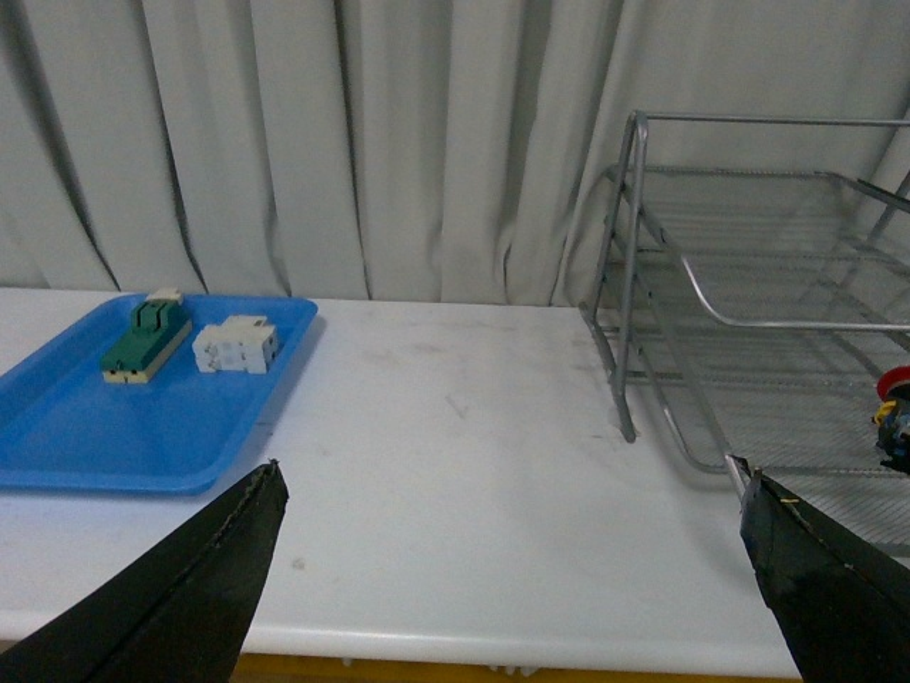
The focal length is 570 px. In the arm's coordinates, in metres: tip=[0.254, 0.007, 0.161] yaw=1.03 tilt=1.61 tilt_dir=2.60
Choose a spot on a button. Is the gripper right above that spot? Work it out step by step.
Button: pixel (893, 383)
Spot straight below the gripper: below the picture
Gap right in the picture ≈ 0.306 m
Gap up in the picture ≈ 0.260 m
Picture right, in the arm's axes = (cos(yaw), sin(yaw)) = (cos(1.03), sin(1.03)) = (0.515, 0.857)
Picture up, in the arm's axes = (-sin(yaw), cos(yaw)) = (-0.857, 0.515)
Move = gap right * picture right + gap up * picture up = 0.306 * (0.515, 0.857) + 0.260 * (-0.857, 0.515) = (-0.065, 0.396) m
Target = tip + move = (0.254, 0.007) + (-0.065, 0.396) = (0.189, 0.403) m
Length of the move = sqrt((-0.065)^2 + 0.396^2) = 0.401 m
Lined up (within 0.02 m)? 0.401 >= 0.02, so no
